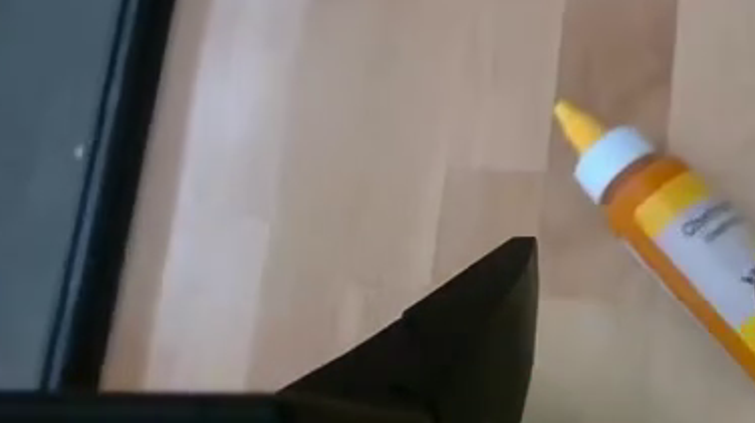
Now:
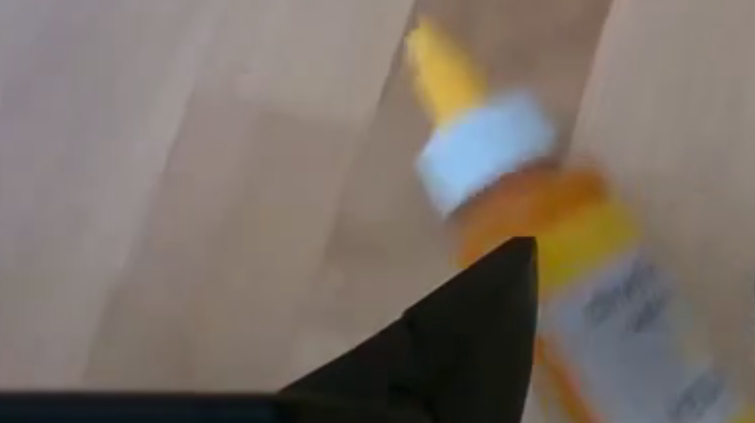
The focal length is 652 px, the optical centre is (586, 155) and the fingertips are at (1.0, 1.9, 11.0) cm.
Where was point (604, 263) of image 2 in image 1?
[689, 206]
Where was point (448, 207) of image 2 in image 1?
[597, 198]
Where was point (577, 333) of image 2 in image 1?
[680, 246]
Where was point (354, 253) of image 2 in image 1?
[553, 243]
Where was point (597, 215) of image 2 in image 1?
[683, 181]
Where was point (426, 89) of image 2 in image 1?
[570, 136]
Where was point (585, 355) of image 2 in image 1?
[683, 256]
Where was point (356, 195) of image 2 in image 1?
[548, 209]
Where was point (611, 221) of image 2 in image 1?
[692, 183]
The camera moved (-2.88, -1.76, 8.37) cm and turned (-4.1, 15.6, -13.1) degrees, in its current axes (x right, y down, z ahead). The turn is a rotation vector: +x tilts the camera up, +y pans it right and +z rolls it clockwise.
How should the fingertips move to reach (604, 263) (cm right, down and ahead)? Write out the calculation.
Match in image 1: (689, 206)
Lens distortion: small
With the camera's turn undone = (689, 206) rotated by (4.1, -15.6, 13.1) degrees = (503, 161)
Disparity in y = 161 - 263 = -102 px
Pixels from centre = 161 - 155 = 6 px
Depth = (focal length × move down - pixels from centre × move ahead) / disparity = (652 × (-1.76) - 6 × 8.37) / (-102) = (-1147.52 - 50.22) / (-102) = -1197.74 / (-102) = 11.7 cm
Right of the camera = (x - centre x) × depth / focal length = (604 - 586) × 11.7 / 652 = 0.3 cm
Down from the camera = (y - centre y) × depth / focal length = (263 - 155) × 11.7 / 652 = 1.9 cm
Offset = (right, down, depth) - fingertips = (0.3, 1.9, 11.7) - (1.0, 1.9, 11.0) = (-0.7, 0.0, 0.7) cm
Between the fingers? maybe
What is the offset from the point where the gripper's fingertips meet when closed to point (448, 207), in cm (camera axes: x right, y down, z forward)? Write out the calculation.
Match in image 1: (597, 198)
Lens distortion: small
With the camera's turn undone = (597, 198) rotated by (4.1, -15.6, 13.1) degrees = (412, 133)
Disparity in y = 133 - 207 = -74 px
Pixels from centre = 133 - 155 = -22 px
Depth = (focal length × move down - pixels from centre × move ahead) / disparity = (652 × (-1.76) - (-22) × 8.37) / (-74) = (-1147.52 - (-184.14)) / (-74) = -963.38 / (-74) = 13.0 cm
Right of the camera = (x - centre x) × depth / focal length = (448 - 586) × 13.0 / 652 = -2.8 cm
Down from the camera = (y - centre y) × depth / focal length = (207 - 155) × 13.0 / 652 = 1.0 cm
Offset = (right, down, depth) - fingertips = (-2.8, 1.0, 13.0) - (1.0, 1.9, 11.0) = (-3.8, -0.9, 2.0) cm
Between the fingers? no
